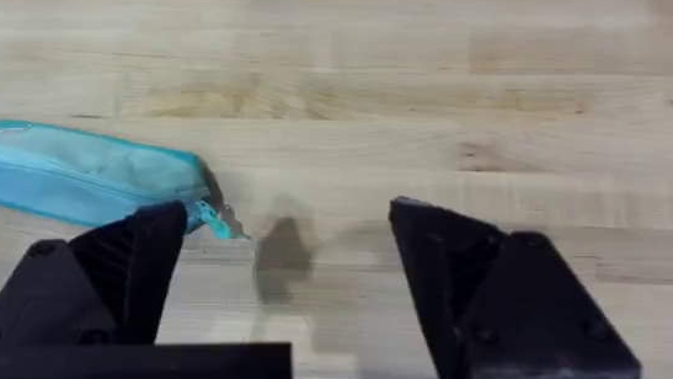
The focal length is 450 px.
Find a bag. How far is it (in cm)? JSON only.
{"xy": [67, 174], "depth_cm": 32.7}
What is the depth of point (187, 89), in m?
0.43
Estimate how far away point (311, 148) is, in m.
0.41
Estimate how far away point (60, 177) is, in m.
0.33
